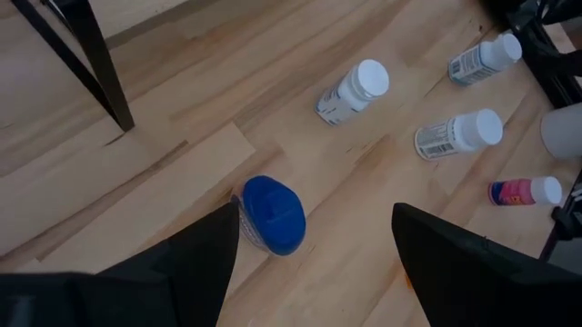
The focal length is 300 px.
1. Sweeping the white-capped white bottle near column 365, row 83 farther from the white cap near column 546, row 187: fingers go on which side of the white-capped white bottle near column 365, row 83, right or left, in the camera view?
right
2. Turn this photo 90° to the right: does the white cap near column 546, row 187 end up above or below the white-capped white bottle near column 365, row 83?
below
